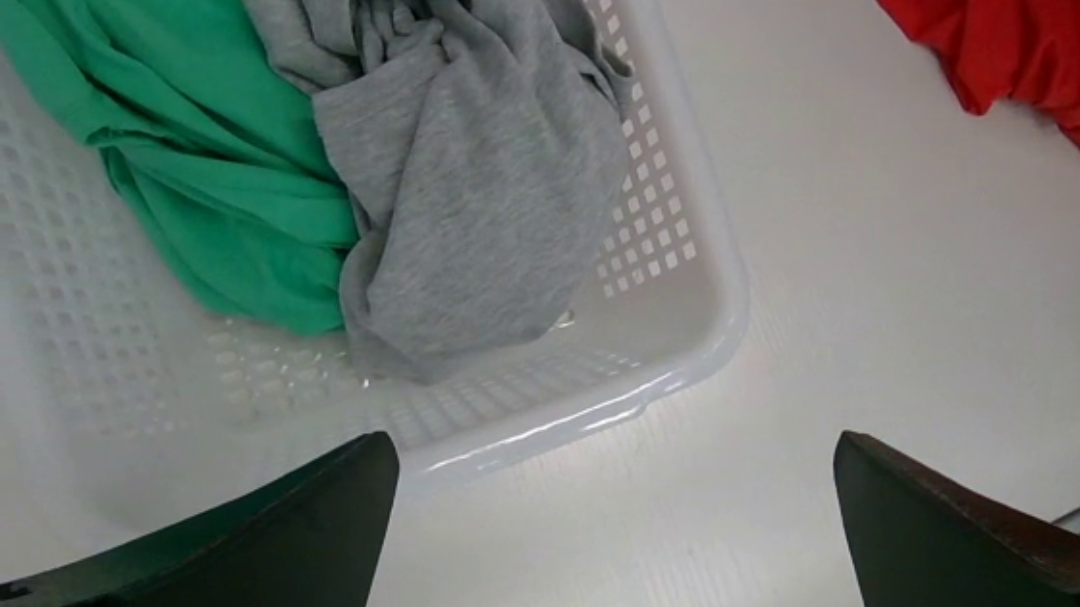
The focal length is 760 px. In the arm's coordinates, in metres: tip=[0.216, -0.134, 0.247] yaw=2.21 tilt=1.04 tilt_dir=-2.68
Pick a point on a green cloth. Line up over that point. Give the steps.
Green cloth: at (155, 97)
Where the gripper would land: (512, 451)
Gap right in the image ≈ -0.133 m
Gap up in the image ≈ 0.131 m
Image right, in the arm's axes = (cos(yaw), sin(yaw)) = (cos(2.21), sin(2.21)) = (-0.597, 0.803)
Image up, in the arm's axes = (-sin(yaw), cos(yaw)) = (-0.803, -0.597)
Move = gap right * image right + gap up * image up = -0.133 * (-0.597, 0.803) + 0.131 * (-0.803, -0.597) = (-0.026, -0.185) m
Goal = tip + move = (0.216, -0.134) + (-0.026, -0.185) = (0.190, -0.319) m
Distance to move = sqrt((-0.026)^2 + (-0.185)^2) = 0.187 m
Lined up already (within 0.02 m)? 0.187 >= 0.02, so no
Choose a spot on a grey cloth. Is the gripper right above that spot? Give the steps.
Grey cloth: at (463, 135)
Where the gripper would land: (512, 451)
Gap right in the image ≈ -0.022 m
Gap up in the image ≈ 0.117 m
Image right, in the arm's axes = (cos(yaw), sin(yaw)) = (cos(2.21), sin(2.21)) = (-0.597, 0.803)
Image up, in the arm's axes = (-sin(yaw), cos(yaw)) = (-0.803, -0.597)
Move = gap right * image right + gap up * image up = -0.022 * (-0.597, 0.803) + 0.117 * (-0.803, -0.597) = (-0.081, -0.088) m
Goal = tip + move = (0.216, -0.134) + (-0.081, -0.088) = (0.135, -0.222) m
Distance to move = sqrt((-0.081)^2 + (-0.088)^2) = 0.120 m
Lined up (within 0.02 m)? 0.120 >= 0.02, so no
